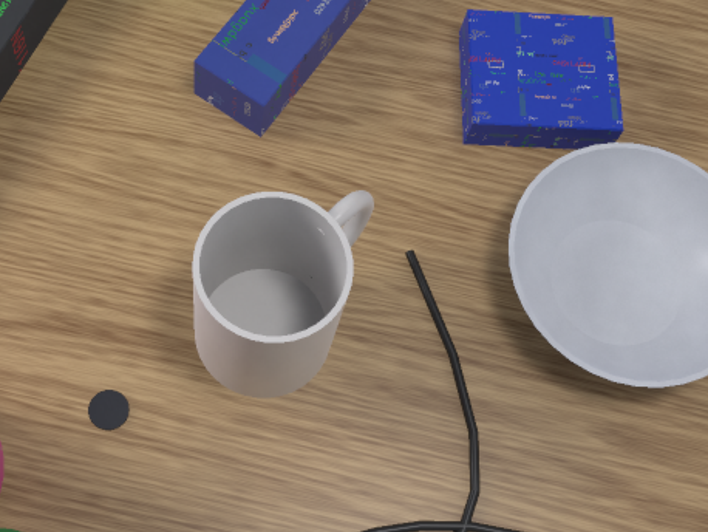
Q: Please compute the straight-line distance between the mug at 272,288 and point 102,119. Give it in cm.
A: roughly 14.0 cm
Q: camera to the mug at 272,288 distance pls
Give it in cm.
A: roughly 64.2 cm
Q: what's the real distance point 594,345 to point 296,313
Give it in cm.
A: roughly 16.1 cm
